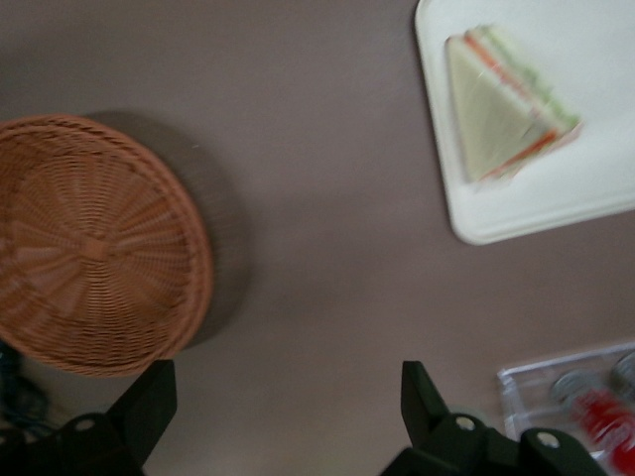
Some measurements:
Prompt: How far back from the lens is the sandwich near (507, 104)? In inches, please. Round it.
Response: 13 in

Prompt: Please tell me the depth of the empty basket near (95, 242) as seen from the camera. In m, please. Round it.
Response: 0.44 m

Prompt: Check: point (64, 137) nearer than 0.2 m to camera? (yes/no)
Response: No

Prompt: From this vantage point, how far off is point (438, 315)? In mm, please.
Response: 464 mm

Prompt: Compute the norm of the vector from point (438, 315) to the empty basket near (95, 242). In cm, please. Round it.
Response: 41 cm

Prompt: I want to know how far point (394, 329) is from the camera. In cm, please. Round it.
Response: 47 cm

